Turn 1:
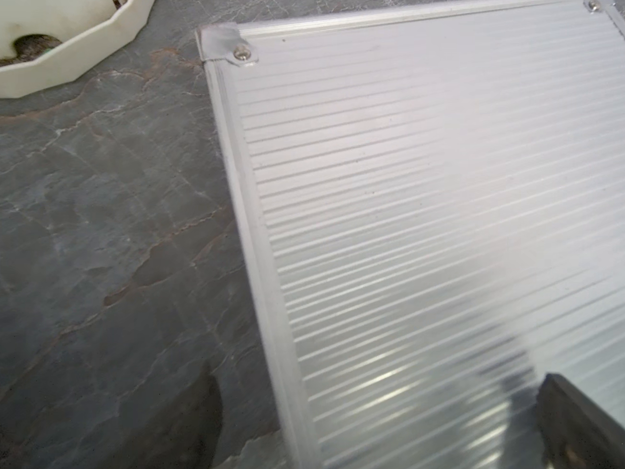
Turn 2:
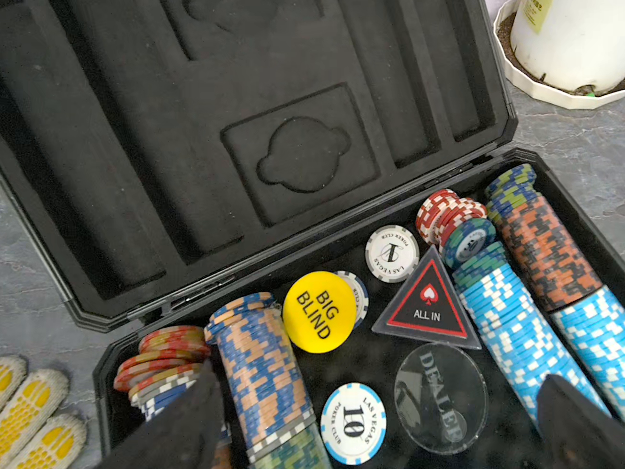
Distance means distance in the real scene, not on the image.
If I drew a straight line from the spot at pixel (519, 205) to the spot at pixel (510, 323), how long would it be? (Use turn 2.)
7.8 centimeters
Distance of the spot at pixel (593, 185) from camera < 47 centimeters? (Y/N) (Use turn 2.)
Y
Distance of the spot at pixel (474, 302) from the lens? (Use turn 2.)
19.3 centimeters
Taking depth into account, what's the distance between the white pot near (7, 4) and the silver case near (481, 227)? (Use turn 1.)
22.4 centimeters
